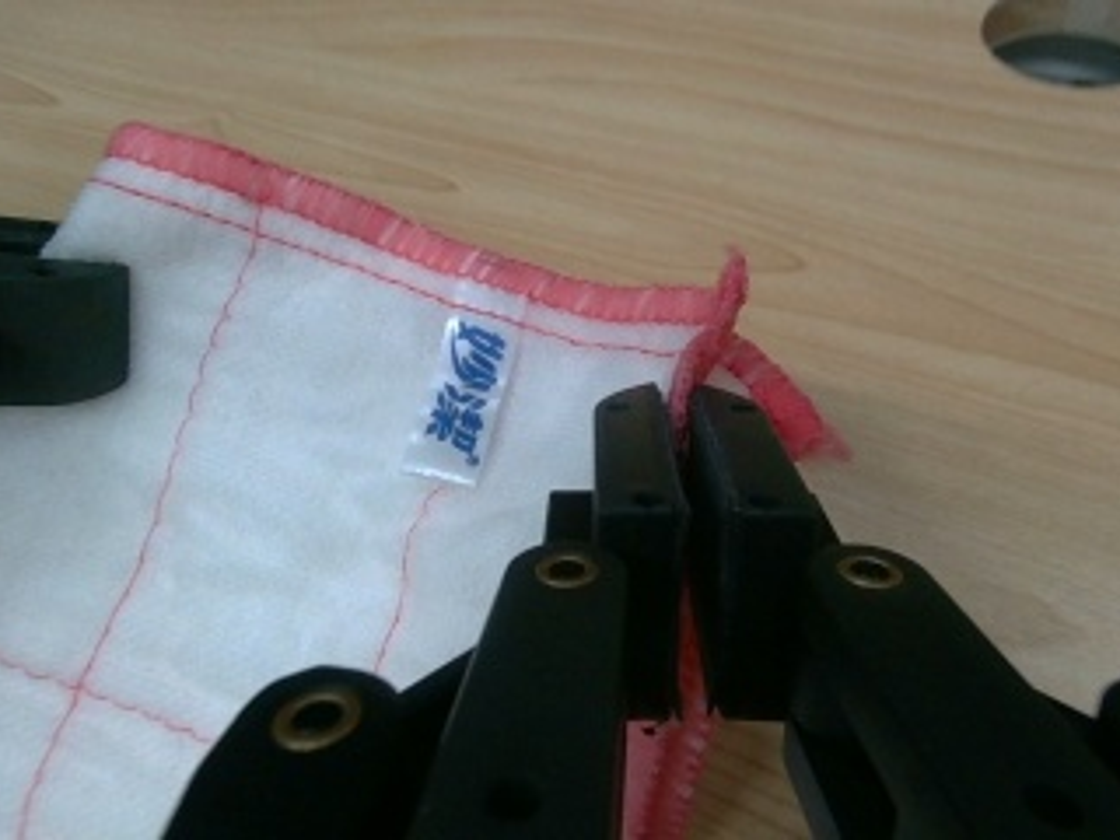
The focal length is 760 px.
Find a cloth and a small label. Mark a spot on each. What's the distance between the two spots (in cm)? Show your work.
Cloth: pixel (187, 540), depth: about 11.4 cm
Small label: pixel (446, 453), depth: about 10.9 cm
Offset across the image: about 4.2 cm
Depth offset = 11.4 - 10.9 = 0.5 cm
Distance = sqrt(offset across the image^2 + depth offset^2) = sqrt(4.2^2 + 0.5^2) = 4.2 cm
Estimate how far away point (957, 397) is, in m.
0.152
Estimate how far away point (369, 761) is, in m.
0.052
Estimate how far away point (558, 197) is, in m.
0.202
